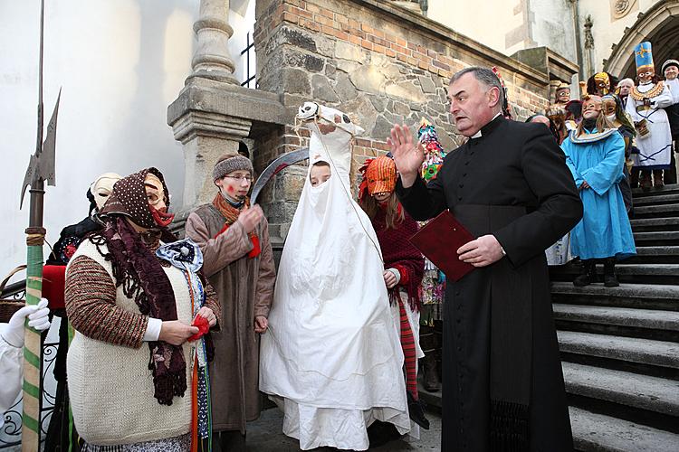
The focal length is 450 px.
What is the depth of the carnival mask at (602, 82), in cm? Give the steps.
Opposite edges: (599, 72), (606, 95)
Real size ≈ 32.9 cm
Size in pixels = √((606 - 599)² + (95 - 72)²) = 24 px
Depth = focal length × real size / size in pixels = 450 × 32.9 / 24 = 616.9 cm
